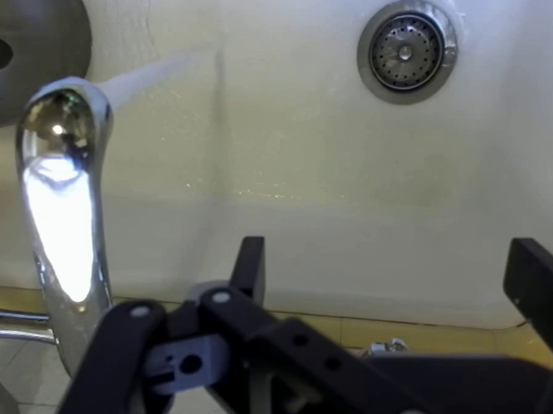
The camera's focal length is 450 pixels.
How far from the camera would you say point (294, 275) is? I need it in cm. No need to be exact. roughly 47 centimeters
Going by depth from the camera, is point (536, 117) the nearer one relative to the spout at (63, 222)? no
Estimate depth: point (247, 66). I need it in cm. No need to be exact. roughly 51 centimeters
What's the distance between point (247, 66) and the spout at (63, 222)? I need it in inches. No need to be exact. roughly 15 inches
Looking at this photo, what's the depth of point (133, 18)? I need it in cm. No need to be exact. roughly 49 centimeters
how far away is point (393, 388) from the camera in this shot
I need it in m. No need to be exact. roughly 0.07 meters
